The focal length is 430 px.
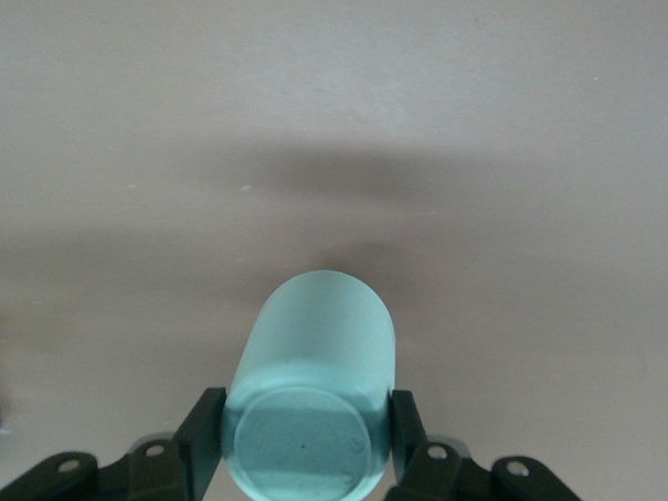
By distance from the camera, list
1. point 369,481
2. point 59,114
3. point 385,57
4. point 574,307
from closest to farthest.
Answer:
point 369,481
point 385,57
point 59,114
point 574,307

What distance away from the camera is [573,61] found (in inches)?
11.34

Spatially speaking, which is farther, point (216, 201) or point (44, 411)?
point (44, 411)

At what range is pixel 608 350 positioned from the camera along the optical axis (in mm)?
348

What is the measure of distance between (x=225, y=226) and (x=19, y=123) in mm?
168

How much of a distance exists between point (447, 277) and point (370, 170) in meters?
0.104

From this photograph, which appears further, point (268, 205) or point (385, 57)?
point (268, 205)

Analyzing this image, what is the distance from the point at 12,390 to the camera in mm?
387

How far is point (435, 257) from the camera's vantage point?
0.332 metres

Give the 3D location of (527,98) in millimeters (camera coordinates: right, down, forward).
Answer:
(135, -106, 296)

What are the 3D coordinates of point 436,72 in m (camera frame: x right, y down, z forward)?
(0.071, -0.123, 0.295)

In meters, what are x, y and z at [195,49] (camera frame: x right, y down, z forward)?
(-0.096, -0.140, 0.298)

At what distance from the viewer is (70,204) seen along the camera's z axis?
0.334 meters

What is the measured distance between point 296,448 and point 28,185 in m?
0.317

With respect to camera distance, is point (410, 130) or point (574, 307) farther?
point (574, 307)

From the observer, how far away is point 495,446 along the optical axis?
381 millimetres

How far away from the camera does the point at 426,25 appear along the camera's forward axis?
287 mm

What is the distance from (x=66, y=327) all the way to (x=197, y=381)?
12.0 centimetres

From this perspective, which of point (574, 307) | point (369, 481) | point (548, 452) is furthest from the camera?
point (548, 452)

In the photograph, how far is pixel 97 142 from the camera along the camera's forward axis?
319 millimetres

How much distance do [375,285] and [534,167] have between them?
14.7 cm

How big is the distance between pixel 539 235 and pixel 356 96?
0.568 feet

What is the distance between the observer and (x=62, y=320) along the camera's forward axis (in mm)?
364
